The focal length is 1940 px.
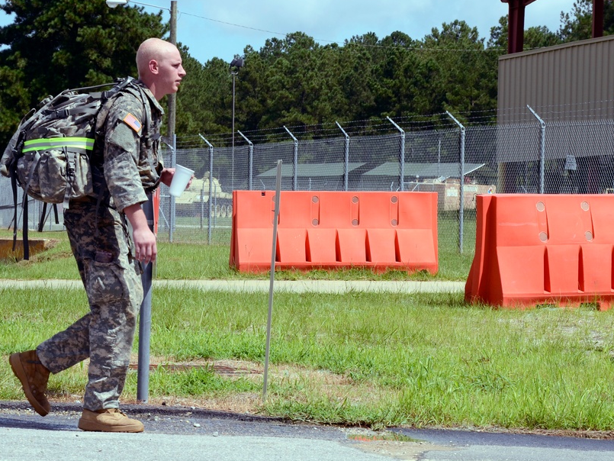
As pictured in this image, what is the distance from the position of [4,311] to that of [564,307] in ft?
18.6

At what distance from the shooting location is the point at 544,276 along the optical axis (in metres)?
19.8

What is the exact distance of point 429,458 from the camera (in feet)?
29.3

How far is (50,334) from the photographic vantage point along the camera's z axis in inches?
592

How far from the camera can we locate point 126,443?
8.99 meters

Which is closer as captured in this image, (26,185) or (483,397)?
(26,185)

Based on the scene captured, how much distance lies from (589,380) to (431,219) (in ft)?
49.3

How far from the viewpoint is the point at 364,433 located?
9908 mm

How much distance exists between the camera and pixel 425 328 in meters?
16.4

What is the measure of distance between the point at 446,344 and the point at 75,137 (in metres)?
6.45

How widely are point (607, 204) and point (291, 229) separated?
7.22m

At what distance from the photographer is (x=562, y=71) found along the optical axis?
45398mm

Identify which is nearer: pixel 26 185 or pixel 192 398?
pixel 26 185

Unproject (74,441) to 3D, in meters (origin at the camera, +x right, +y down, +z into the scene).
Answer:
(-1.07, 0.97, 8.95)

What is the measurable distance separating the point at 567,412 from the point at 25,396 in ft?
9.85

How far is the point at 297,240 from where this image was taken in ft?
88.1

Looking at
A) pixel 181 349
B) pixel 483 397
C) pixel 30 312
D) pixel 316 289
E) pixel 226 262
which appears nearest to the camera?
pixel 483 397

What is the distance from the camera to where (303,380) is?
1225 cm

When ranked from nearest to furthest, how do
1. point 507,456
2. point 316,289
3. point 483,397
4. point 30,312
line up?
point 507,456 < point 483,397 < point 30,312 < point 316,289

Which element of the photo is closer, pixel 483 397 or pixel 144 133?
pixel 144 133

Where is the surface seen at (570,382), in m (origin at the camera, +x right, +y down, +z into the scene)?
(1.69, 0.97, 12.36)

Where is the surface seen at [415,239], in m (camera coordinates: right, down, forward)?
(1.54, 0.12, 27.46)

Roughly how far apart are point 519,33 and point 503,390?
38928mm
